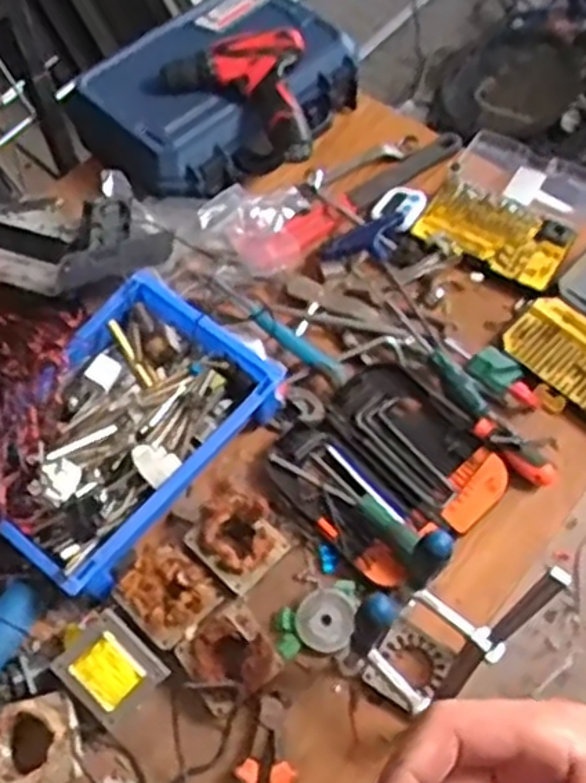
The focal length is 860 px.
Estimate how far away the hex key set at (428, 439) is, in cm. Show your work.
Opposite edges: (353, 376), (482, 518)
Physical size ~ 21.7 cm
Size in pixels = sqrt((482 - 353)**2 + (518 - 376)**2) = 192 px
Depth = focal length * physical size / size in pixels = 860 * 21.7 / 192 = 97.2 cm
